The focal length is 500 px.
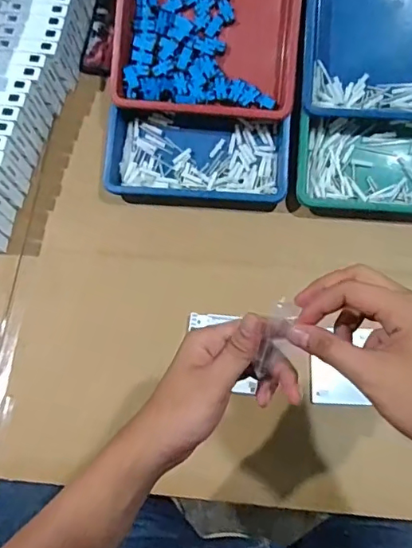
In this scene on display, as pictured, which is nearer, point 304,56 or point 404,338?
point 404,338

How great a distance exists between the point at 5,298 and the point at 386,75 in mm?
573

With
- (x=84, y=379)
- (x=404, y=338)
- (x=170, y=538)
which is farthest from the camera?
(x=84, y=379)

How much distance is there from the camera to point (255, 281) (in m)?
0.649

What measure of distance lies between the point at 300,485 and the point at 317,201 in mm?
335

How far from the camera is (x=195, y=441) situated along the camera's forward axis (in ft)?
1.260

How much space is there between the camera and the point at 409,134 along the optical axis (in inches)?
25.02

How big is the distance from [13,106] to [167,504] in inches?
20.33

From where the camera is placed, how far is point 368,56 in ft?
2.047

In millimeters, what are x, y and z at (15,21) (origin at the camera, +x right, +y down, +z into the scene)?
(-262, -347, 666)

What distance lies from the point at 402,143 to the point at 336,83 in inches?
4.69

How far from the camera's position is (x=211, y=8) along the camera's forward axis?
631mm

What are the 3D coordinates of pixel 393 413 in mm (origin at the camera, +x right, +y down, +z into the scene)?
(117, 86, 314)

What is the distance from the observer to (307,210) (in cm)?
64.1

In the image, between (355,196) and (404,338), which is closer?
(404,338)

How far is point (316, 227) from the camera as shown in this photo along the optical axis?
636 millimetres

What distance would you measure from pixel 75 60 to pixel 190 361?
1.733 ft

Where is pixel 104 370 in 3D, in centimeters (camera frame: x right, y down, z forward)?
(-12.6, 11.9, 64.5)

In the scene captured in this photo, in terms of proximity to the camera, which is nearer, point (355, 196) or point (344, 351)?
point (344, 351)

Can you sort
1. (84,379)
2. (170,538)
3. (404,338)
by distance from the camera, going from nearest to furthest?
1. (404,338)
2. (170,538)
3. (84,379)

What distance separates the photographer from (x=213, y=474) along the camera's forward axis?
574 mm

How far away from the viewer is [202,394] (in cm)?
38.3

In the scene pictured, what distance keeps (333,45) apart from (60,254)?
1.477 ft
